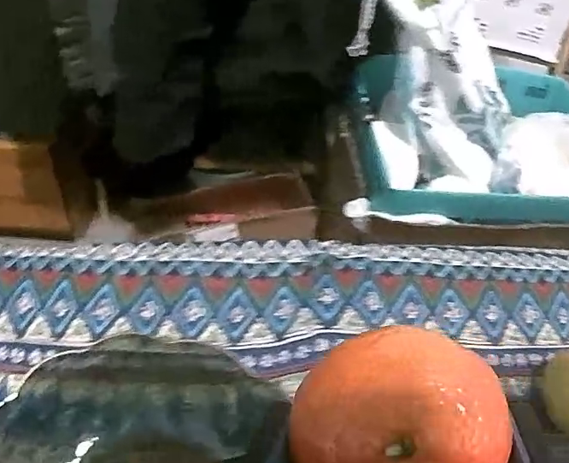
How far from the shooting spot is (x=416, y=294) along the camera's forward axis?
0.406 m

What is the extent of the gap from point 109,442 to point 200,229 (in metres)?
0.464

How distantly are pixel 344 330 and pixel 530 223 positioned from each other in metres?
0.329

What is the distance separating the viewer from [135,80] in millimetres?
525

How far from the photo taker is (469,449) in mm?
86

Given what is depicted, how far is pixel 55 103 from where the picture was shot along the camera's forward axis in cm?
59.1

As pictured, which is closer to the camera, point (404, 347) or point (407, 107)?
point (404, 347)

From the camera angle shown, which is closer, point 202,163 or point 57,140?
point 57,140

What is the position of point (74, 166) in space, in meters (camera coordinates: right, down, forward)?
(-0.360, -0.113, 0.839)

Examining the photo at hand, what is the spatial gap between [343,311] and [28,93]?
18.55 inches

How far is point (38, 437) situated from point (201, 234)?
0.470 m

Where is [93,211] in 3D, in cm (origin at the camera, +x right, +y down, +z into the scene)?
(-36.0, -4.1, 93.8)

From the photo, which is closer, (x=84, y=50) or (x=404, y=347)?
(x=404, y=347)

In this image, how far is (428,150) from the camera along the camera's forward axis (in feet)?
2.002

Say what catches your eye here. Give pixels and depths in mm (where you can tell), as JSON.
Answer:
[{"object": "teal crate", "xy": [485, 148], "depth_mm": 607}, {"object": "glass bowl", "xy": [109, 439]}]

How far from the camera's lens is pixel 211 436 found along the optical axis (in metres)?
0.320

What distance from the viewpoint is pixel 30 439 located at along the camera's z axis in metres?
0.300

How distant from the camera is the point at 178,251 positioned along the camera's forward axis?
1.387 feet
